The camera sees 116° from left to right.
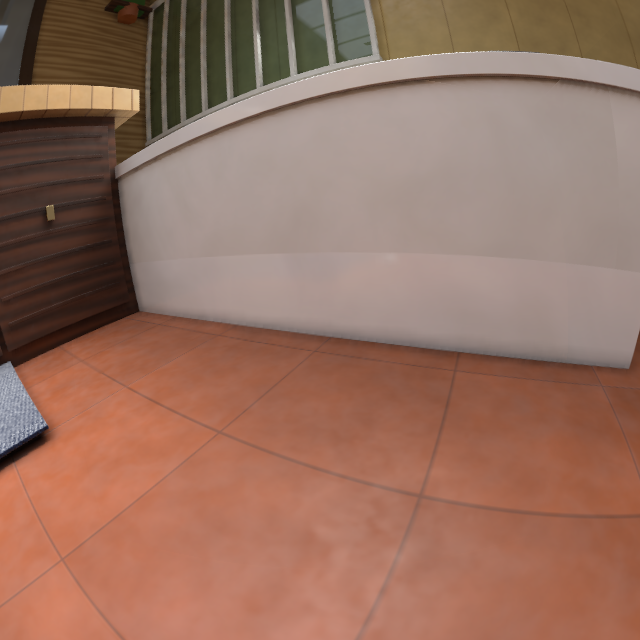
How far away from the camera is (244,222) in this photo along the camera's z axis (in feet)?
2.482

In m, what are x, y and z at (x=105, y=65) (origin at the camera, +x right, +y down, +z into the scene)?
(-1.600, -1.898, 1.415)

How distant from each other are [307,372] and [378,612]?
17.68 inches

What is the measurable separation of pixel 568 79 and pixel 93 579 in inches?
38.48

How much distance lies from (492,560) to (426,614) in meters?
0.083

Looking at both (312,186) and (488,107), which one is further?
(312,186)

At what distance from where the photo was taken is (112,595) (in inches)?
6.92

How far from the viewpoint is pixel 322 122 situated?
57.5cm

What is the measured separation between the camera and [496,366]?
0.539 m

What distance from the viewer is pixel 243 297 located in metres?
0.843

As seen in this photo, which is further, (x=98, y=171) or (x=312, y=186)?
(x=98, y=171)

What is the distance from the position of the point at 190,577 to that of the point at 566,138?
0.812 m

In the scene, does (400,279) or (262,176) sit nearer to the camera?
(400,279)

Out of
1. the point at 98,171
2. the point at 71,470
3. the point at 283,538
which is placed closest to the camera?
the point at 283,538

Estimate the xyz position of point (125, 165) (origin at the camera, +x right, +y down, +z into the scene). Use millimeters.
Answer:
(-713, -566, 910)

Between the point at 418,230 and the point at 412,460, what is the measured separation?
415 mm

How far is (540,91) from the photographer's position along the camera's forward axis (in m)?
0.359

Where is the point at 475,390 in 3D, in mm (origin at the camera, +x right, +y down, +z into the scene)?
(261, 118, 478)

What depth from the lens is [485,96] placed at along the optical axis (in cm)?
41.4

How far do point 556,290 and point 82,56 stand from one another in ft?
9.575

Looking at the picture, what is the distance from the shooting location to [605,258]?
405mm

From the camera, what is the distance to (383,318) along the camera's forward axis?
67.0 cm

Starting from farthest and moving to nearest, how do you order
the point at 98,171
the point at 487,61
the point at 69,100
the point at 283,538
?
the point at 98,171, the point at 69,100, the point at 487,61, the point at 283,538
